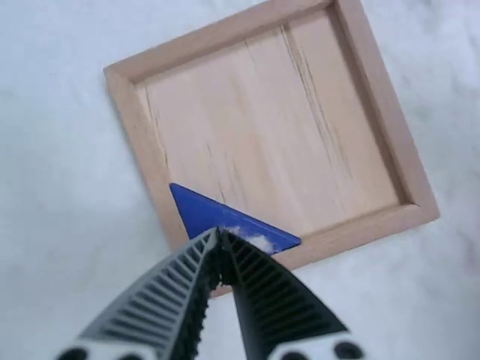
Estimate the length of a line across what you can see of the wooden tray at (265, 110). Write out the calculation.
True size ≈ 11.2 cm
Opposite edges: (148, 187), (394, 93)
Size in pixels = √((394 - 148)² + (187 - 93)²) = 263 px
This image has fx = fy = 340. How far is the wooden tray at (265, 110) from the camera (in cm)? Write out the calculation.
Distance = focal length · true size / size in pixels = 340 · 11.2 / 263 = 14.5 cm
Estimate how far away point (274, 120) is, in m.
0.150
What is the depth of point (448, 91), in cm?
14.6
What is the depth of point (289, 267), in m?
0.150
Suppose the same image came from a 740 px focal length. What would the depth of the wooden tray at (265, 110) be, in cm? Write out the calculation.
Distance = focal length · true size / size in pixels = 740 · 11.2 / 263 = 31.5 cm
